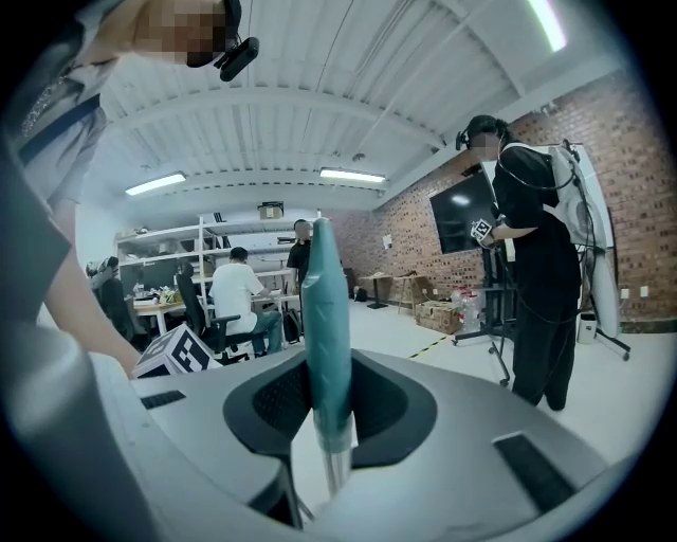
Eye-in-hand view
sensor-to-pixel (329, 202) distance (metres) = 3.4
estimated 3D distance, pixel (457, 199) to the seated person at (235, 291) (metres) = 2.4
